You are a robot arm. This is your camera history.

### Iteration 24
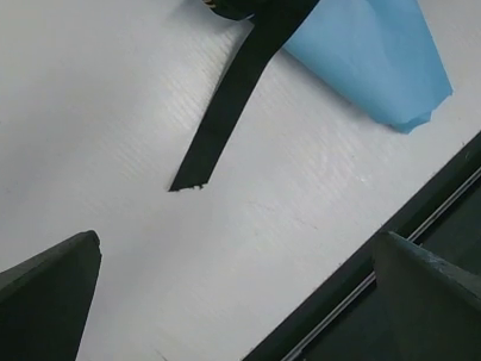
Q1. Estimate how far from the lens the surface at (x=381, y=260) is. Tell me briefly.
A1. The surface at (x=381, y=260) sits about 5.5 inches away.

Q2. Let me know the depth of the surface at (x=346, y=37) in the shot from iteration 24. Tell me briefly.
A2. 12.8 inches.

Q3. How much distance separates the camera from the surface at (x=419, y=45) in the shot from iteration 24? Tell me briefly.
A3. About 13.7 inches from the camera.


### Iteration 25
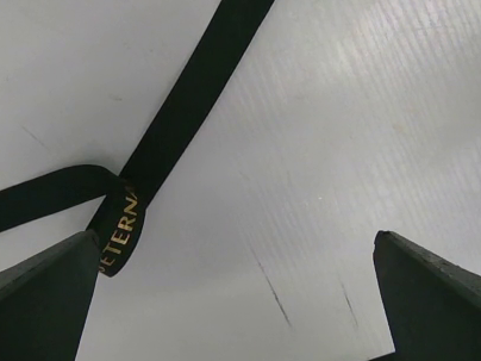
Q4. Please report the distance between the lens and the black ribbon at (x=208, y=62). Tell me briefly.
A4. About 10.2 inches.


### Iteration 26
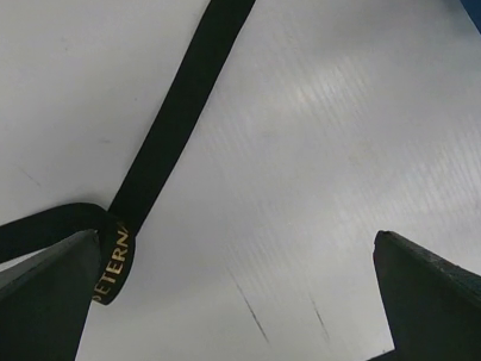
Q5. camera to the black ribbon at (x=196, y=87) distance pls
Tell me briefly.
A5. Maybe 11.5 inches.

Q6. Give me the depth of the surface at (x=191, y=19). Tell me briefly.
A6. 11.3 inches, roughly.


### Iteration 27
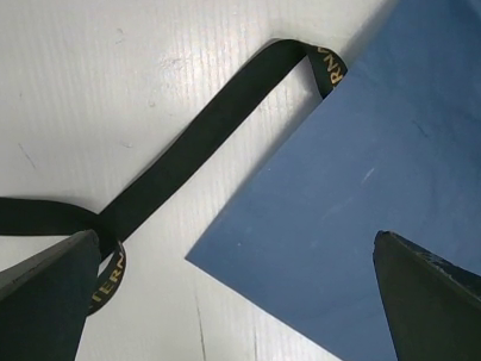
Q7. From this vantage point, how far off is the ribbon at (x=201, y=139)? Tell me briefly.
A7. About 11.7 inches from the camera.

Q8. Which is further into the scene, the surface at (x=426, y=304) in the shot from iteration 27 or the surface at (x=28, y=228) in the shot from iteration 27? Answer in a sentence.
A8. The surface at (x=28, y=228) in the shot from iteration 27 is further away.

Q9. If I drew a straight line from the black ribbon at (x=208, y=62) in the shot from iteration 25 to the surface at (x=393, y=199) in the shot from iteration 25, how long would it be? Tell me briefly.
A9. 5.2 inches

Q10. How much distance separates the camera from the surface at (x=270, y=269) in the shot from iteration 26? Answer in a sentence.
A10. The surface at (x=270, y=269) in the shot from iteration 26 sits about 12.5 inches away.

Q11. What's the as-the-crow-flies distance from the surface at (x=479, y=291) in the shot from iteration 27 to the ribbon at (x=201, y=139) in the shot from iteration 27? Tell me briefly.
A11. They're about 8.7 inches apart.

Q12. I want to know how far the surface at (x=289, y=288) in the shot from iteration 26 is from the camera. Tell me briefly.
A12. Estimated at 12.6 inches.

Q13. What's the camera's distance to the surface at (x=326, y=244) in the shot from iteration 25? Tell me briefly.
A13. Approximately 11.1 inches.

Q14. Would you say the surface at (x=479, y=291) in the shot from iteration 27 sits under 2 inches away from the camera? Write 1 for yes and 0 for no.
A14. 0

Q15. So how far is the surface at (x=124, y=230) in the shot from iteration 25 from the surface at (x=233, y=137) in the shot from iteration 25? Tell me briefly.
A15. It comes to 3.2 inches.

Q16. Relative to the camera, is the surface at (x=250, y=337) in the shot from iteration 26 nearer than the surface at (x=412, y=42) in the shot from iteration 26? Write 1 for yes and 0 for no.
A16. 0

